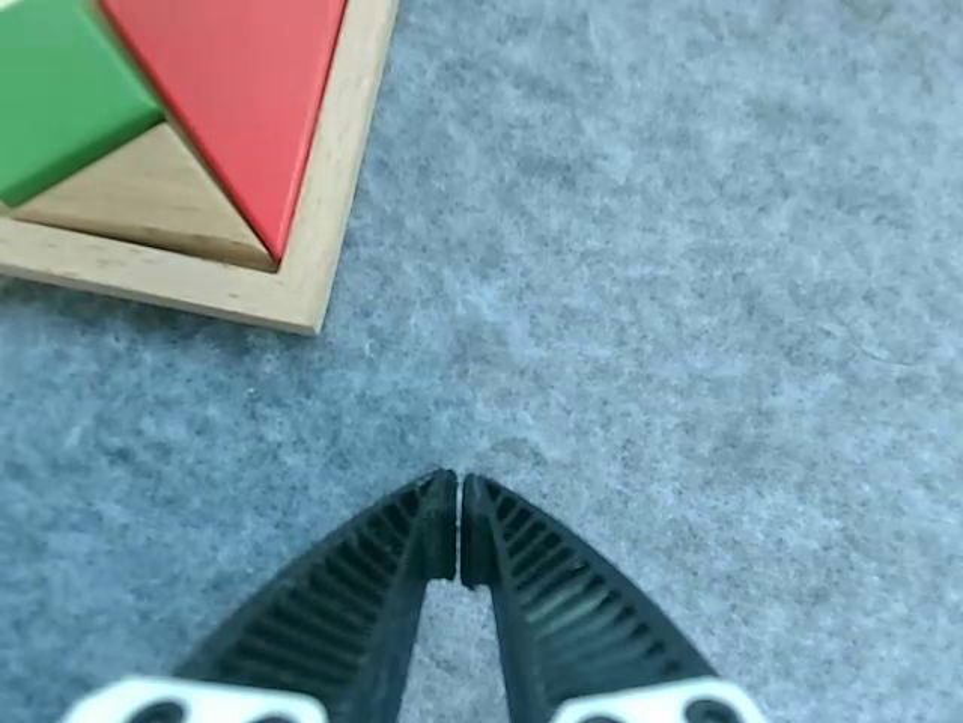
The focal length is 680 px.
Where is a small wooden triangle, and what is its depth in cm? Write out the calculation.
Position in the image: (148, 195)
Edge pixels: (144, 242), (168, 127)
Apparent size = √((168 − 144)² + (242 − 127)²) = 117 px
Physical size ≈ 2.4 cm
Distance = focal length × physical size ÷ apparent size = 680 × 2.4 ÷ 117 = 13.9 cm
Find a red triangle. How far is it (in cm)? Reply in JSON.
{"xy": [238, 67], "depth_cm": 14.0}
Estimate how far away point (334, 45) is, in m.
0.15
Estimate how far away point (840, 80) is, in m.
0.17
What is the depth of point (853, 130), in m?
0.17
